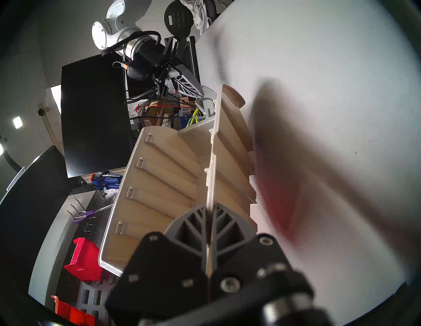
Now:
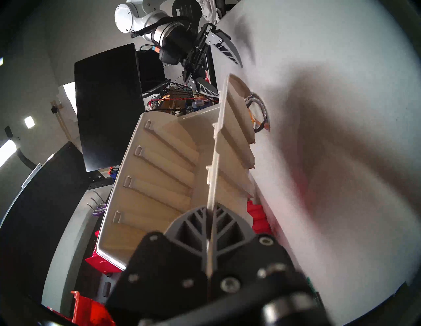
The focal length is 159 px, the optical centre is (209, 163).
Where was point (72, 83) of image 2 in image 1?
[59, 87]
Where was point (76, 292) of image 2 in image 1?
[55, 297]
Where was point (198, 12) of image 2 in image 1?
[189, 20]
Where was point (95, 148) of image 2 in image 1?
[77, 154]
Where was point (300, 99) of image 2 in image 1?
[267, 119]
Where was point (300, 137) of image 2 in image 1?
[267, 156]
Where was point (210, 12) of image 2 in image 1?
[201, 21]
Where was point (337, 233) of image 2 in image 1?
[300, 254]
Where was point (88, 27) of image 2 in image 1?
[81, 29]
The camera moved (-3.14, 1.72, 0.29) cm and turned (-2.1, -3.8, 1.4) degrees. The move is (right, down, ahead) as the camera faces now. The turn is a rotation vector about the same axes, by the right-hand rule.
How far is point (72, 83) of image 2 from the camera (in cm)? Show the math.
Match in image 1: (59, 87)
Lens distortion: too large to triangulate
Depth ~ 97.6 cm
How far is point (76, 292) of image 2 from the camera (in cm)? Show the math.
Match in image 1: (55, 297)
Lens distortion: too large to triangulate
Depth ~ 29.0 cm
